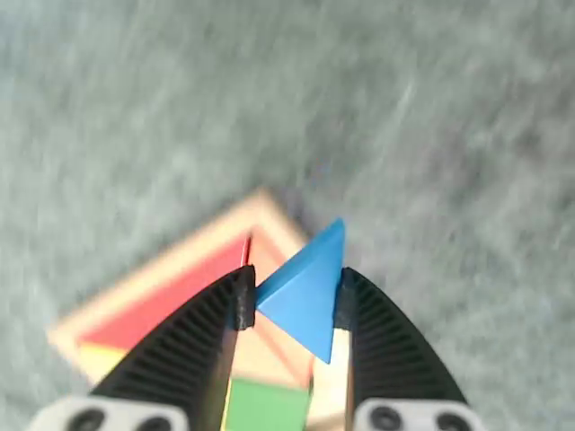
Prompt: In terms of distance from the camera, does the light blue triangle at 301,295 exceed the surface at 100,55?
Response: No.

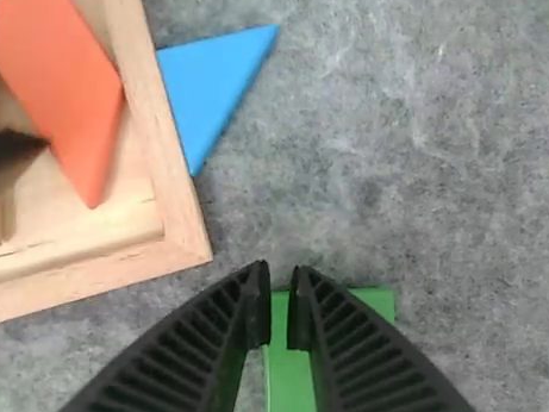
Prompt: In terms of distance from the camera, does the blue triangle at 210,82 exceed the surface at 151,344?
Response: Yes.

